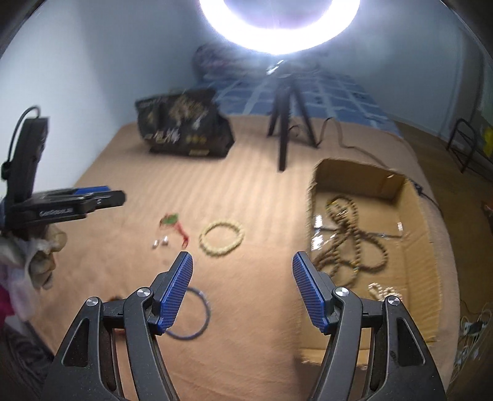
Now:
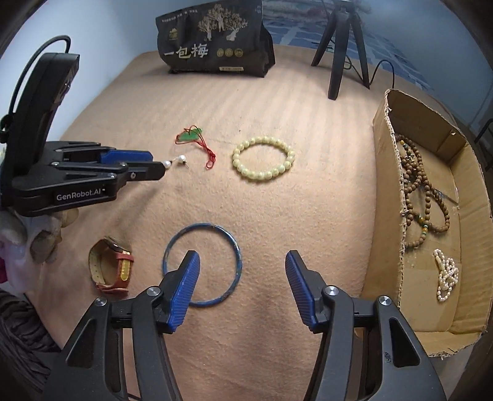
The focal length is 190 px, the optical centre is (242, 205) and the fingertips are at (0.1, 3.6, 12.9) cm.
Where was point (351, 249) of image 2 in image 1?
[286, 296]
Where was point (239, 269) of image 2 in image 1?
[208, 313]
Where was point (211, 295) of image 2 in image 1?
[190, 331]
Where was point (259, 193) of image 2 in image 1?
[219, 263]
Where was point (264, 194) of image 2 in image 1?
[223, 264]
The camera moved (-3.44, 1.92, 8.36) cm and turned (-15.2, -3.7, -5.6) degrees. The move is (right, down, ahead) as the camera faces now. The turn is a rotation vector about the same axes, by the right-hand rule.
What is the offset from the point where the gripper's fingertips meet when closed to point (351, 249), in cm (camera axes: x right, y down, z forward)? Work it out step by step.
Same point in image 1: (286, 296)
Lens distortion: too large to triangulate
Depth by eye ≈ 14.1 cm
Right of the camera ≈ 9.4 cm
Down from the camera ≈ 3.8 cm
From the fingertips = (right, down, depth) - fingertips = (9.4, 3.8, 14.1) - (0.1, 3.6, 12.9) = (9.3, 0.2, 1.2) cm
If I closed now, would that point be between the fingertips? no
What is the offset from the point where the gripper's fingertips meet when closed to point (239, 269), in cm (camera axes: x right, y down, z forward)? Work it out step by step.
Same point in image 1: (208, 313)
Lens distortion: too large to triangulate
Depth by eye ≈ 14.6 cm
Right of the camera ≈ -0.3 cm
Down from the camera ≈ 5.1 cm
From the fingertips = (right, down, depth) - fingertips = (-0.3, 5.1, 14.6) - (0.1, 3.6, 12.9) = (-0.4, 1.5, 1.7) cm
If I closed now, would that point be between the fingertips? no
